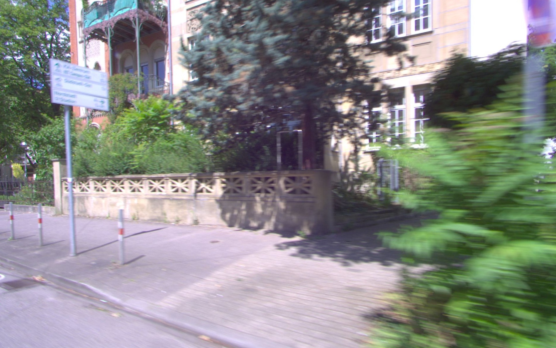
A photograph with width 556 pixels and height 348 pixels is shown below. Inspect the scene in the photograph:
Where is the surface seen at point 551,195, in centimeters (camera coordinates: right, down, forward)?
(183, 14, 210)

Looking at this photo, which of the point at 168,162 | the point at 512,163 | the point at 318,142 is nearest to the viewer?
the point at 512,163

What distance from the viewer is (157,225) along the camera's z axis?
8621mm

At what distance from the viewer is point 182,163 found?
29.5 feet

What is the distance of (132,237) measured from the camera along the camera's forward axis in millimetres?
7085

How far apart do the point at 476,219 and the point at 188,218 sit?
291 inches

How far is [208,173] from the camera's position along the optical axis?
8217 mm

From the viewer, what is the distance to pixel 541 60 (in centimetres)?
226

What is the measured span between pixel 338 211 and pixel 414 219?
2670mm

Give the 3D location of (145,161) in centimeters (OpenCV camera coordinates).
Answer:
(-419, -37, 964)

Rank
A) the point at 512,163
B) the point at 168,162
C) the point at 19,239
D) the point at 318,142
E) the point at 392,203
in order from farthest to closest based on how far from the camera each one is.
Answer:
1. the point at 318,142
2. the point at 168,162
3. the point at 392,203
4. the point at 19,239
5. the point at 512,163

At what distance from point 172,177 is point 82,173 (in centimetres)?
449

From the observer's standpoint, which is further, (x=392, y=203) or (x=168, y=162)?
(x=168, y=162)

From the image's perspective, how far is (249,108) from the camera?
5.95 m

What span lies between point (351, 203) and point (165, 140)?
6772 mm

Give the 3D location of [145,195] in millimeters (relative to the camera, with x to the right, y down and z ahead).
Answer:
(-4103, 642, 9413)

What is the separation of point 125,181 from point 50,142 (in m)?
5.42

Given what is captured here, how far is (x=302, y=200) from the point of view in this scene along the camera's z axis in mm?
7033

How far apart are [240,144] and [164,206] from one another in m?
3.22

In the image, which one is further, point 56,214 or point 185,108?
point 56,214

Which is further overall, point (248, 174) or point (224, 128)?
point (224, 128)

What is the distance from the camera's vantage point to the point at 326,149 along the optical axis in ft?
36.6

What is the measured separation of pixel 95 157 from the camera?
10863 mm
